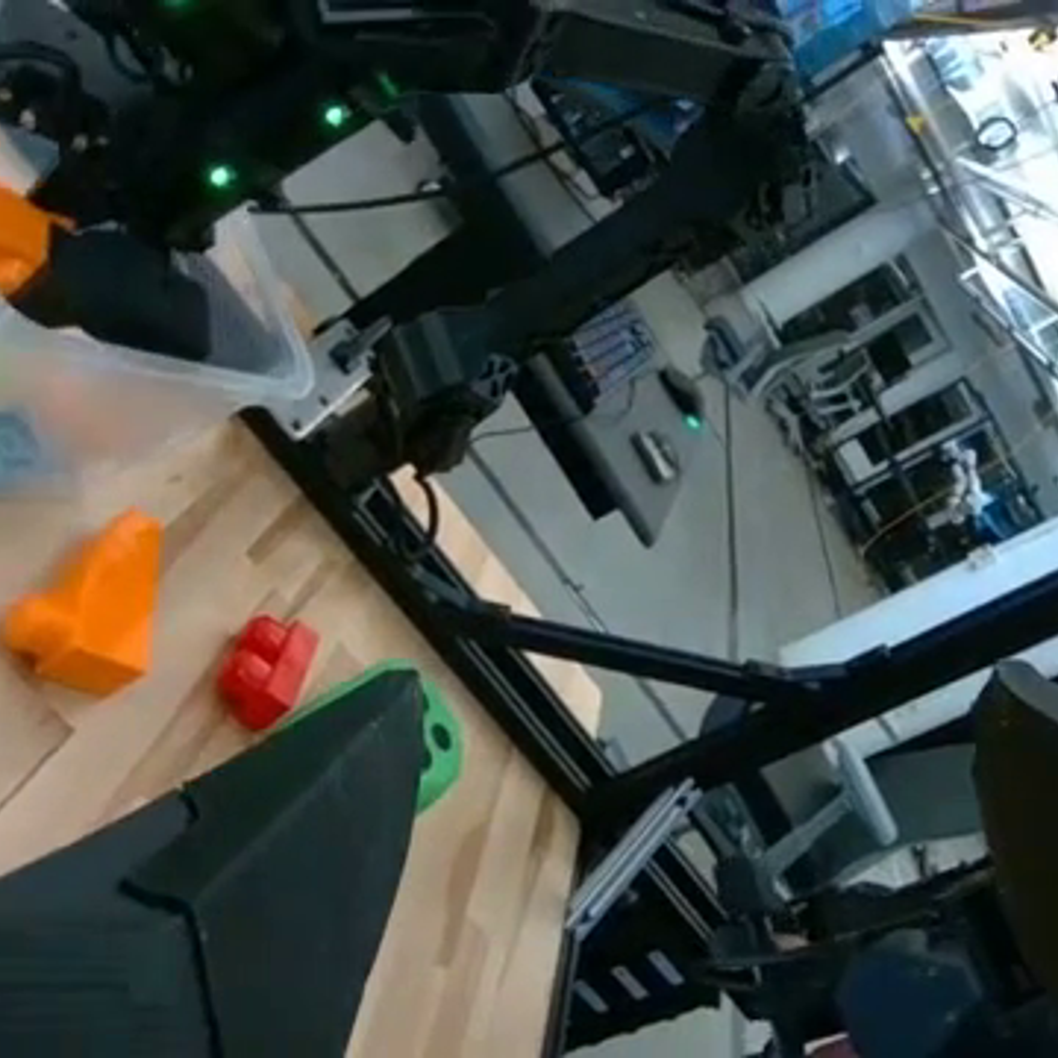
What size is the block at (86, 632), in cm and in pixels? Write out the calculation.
True span ~ 7.4 cm
Edge pixels: (37, 675), (157, 572)
Span in the image = sqrt((157 - 37)**2 + (675 - 572)**2) = 158 px
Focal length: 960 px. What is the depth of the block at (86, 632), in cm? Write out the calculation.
Depth = focal length * true span / span in the image = 960 * 7.4 / 158 = 45.0 cm
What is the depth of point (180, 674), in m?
0.51
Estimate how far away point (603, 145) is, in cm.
120.8
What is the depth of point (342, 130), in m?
0.41
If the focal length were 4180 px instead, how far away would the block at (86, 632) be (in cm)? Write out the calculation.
Depth = focal length * true span / span in the image = 4180 * 7.4 / 158 = 195.8 cm
